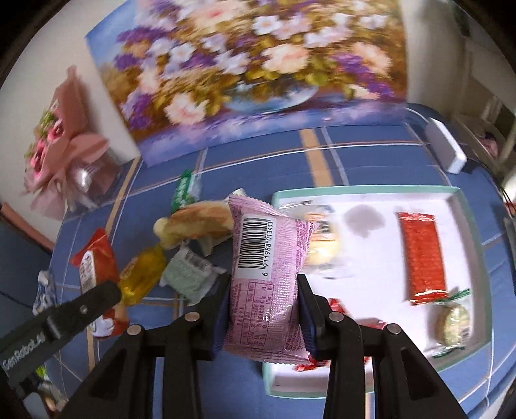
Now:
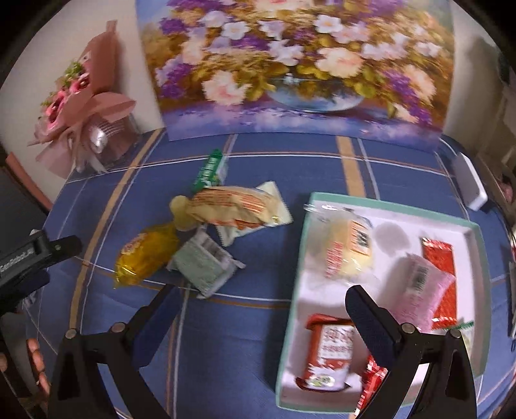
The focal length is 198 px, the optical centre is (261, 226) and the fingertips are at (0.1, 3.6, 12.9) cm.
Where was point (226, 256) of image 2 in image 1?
[207, 265]
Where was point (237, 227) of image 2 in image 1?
[212, 238]
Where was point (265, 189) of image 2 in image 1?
[234, 197]
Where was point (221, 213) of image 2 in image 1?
[195, 228]
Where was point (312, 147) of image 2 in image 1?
[277, 146]
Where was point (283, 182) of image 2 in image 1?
[253, 187]
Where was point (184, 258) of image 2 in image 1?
[172, 273]
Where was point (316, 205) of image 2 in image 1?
[280, 204]
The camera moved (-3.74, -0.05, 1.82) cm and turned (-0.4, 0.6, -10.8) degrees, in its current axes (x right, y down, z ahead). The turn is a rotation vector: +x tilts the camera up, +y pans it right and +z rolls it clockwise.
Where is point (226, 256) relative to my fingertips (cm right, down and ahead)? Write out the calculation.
Match in image 1: (207, 265)
Lens distortion: too large to triangulate
Depth by eye: about 20.1 cm
Right of the camera = (x - centre x) * depth / focal length = (226 - 261) * 20.1 / 198 = -3.6 cm
Down from the camera = (y - centre y) * depth / focal length = (256 - 226) * 20.1 / 198 = 3.0 cm
Offset = (right, down, depth) - fingertips = (-3.6, 3.0, 20.1) - (0.1, 3.6, 12.9) = (-3.7, -0.6, 7.2) cm
Would closing now pinch that exact spot? no
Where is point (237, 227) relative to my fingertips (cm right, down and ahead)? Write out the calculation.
Match in image 1: (212, 238)
Lens distortion: too large to triangulate
Depth by eye: about 22.1 cm
Right of the camera = (x - centre x) * depth / focal length = (237 - 261) * 22.1 / 198 = -2.7 cm
Down from the camera = (y - centre y) * depth / focal length = (227 - 226) * 22.1 / 198 = 0.1 cm
Offset = (right, down, depth) - fingertips = (-2.7, 0.1, 22.1) - (0.1, 3.6, 12.9) = (-2.8, -3.5, 9.2) cm
Would closing now pinch that exact spot? no
